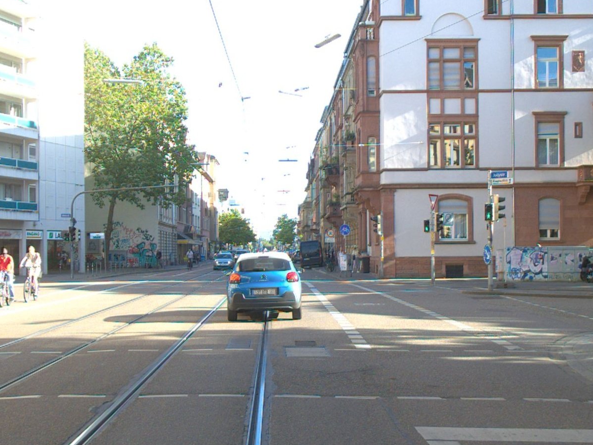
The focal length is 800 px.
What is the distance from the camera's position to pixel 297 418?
7.43 meters

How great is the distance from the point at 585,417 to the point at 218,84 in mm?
31017

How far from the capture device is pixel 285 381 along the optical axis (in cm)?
970

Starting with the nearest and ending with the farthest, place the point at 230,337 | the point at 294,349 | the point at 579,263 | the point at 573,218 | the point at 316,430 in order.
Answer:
1. the point at 316,430
2. the point at 294,349
3. the point at 230,337
4. the point at 579,263
5. the point at 573,218

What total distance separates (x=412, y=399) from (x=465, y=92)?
37274mm

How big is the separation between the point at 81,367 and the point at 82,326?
6.35 meters

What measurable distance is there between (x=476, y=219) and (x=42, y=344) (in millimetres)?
33383

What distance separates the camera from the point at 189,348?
42.4 ft

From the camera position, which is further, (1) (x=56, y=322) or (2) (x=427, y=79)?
(2) (x=427, y=79)

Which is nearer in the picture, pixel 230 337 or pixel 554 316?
pixel 230 337

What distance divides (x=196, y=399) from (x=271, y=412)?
1140 mm

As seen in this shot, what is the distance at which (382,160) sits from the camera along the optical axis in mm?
44382

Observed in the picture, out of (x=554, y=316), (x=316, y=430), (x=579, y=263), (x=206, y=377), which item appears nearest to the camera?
(x=316, y=430)

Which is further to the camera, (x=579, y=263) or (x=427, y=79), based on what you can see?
(x=427, y=79)

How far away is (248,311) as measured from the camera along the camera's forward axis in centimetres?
1786

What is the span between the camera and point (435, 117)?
43.9 meters

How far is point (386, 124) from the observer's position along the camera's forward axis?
43.9 meters

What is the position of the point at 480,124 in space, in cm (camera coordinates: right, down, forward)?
(1003, -507, 4401)

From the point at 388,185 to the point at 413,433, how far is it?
3697 cm

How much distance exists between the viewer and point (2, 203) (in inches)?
2105

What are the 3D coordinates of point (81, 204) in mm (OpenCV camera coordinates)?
(-17097, -1402, 63627)

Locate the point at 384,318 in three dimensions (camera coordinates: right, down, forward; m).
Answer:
(2.00, 2.07, 18.08)

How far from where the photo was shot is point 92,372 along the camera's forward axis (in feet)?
33.9
